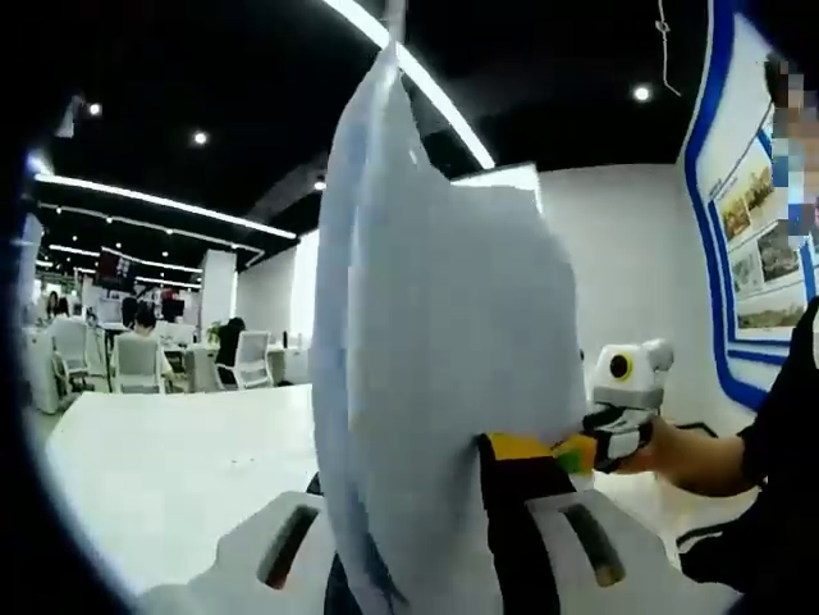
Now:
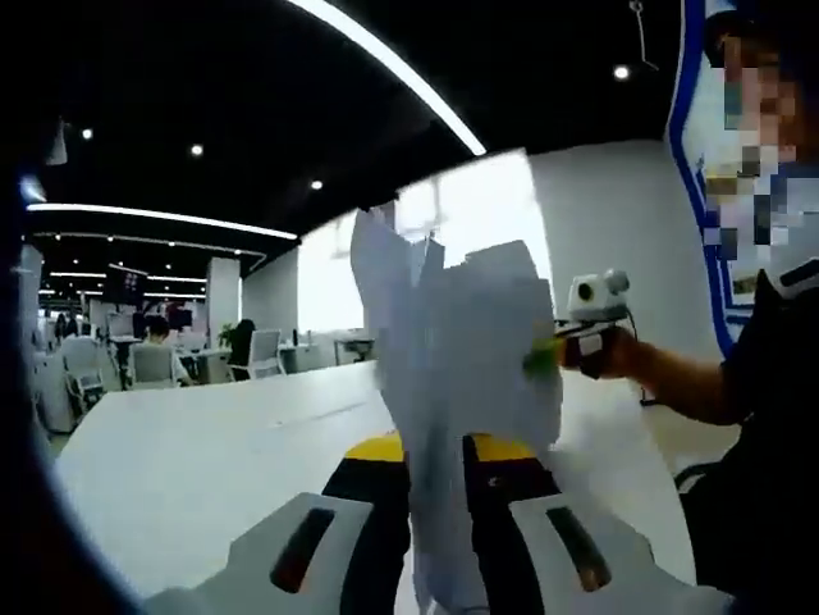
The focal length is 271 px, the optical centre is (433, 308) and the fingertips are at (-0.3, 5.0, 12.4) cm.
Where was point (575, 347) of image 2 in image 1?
[604, 448]
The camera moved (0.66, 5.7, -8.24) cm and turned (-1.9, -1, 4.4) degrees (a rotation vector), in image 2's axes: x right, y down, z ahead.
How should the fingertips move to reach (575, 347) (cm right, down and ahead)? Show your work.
In image 1: (604, 448)
Lens distortion: too large to triangulate
Estimated depth ≈ 30.4 cm
Right of the camera ≈ 17.8 cm
Down from the camera ≈ 4.9 cm
Offset = (right, down, depth) - fingertips = (17.8, 4.9, 30.4) - (-0.3, 5.0, 12.4) = (18.1, -0.1, 18.0) cm
Would closing now pinch that exact spot? no
